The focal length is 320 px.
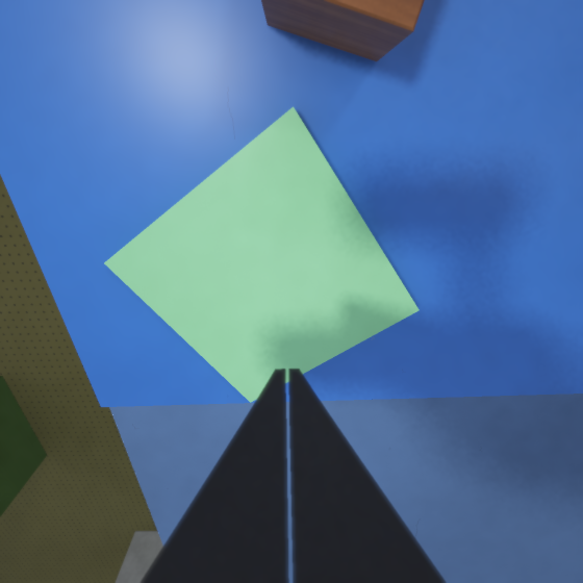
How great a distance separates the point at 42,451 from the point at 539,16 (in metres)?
2.027

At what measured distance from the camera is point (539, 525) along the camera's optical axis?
0.258 meters

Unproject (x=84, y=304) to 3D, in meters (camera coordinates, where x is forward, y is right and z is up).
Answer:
(0.167, -0.108, -0.007)

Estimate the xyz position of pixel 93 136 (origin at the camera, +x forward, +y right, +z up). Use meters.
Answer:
(0.131, -0.082, 0.064)

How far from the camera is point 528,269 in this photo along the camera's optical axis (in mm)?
157

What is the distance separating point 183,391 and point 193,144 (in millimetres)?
140

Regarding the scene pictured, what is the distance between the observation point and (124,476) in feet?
5.182

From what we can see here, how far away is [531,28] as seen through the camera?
0.115 metres

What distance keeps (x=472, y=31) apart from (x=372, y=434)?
212mm

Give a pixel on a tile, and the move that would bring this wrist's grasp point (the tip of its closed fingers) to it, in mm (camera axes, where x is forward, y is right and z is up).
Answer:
(265,263), offset (68, -11, 38)

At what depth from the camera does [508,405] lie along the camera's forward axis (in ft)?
0.651

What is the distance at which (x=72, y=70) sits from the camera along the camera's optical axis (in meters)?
0.121

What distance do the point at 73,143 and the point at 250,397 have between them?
150mm

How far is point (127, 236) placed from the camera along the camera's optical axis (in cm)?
15.0

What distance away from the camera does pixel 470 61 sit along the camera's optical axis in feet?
0.391

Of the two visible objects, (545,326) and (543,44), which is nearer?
(543,44)

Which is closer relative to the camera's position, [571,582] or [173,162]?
[173,162]

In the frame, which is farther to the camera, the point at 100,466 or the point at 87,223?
the point at 100,466
